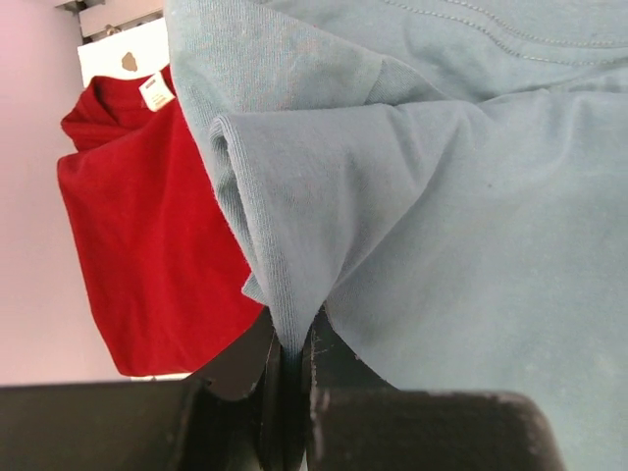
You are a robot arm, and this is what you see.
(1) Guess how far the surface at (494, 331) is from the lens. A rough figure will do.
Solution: 17 centimetres
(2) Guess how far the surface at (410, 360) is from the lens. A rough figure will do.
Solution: 17 centimetres
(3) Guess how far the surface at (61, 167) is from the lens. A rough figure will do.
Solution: 30 centimetres
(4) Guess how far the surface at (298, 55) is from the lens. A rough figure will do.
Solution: 14 centimetres
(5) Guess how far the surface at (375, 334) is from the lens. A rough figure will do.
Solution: 16 centimetres
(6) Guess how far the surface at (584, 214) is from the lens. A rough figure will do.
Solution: 17 centimetres
